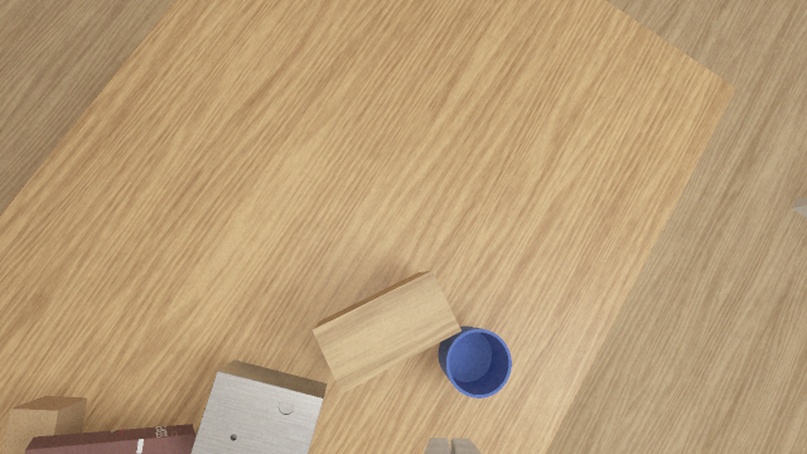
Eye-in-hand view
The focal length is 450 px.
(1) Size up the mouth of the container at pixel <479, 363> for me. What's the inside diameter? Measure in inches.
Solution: 2.2 in.
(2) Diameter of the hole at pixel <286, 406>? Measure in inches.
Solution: 0.5 in.
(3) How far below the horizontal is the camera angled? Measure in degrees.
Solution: 80 degrees.
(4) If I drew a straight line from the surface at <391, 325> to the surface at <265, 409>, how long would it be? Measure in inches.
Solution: 5.1 in.
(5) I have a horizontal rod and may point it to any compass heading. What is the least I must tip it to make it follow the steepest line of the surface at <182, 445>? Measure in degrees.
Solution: 24 degrees.
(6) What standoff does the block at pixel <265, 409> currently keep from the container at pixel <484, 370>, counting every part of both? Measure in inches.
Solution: 4.4 in.
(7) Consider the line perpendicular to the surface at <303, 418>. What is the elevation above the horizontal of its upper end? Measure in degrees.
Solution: 90 degrees.
